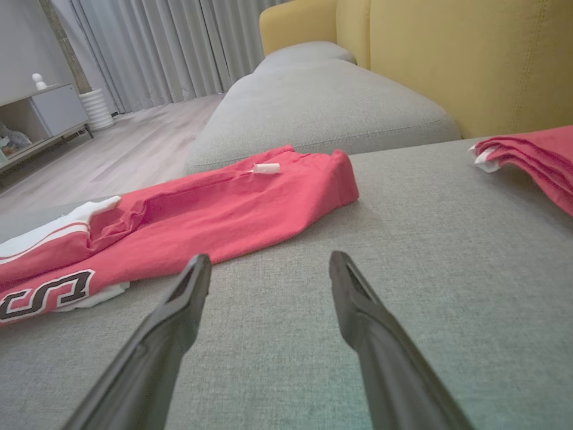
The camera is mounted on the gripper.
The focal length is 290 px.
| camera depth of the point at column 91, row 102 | 2809 millimeters. |
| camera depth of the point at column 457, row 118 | 611 millimeters. |
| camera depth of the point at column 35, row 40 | 2548 millimeters. |
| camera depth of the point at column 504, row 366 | 130 millimeters. |
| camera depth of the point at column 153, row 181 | 1473 millimeters. |
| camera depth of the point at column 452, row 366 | 133 millimeters. |
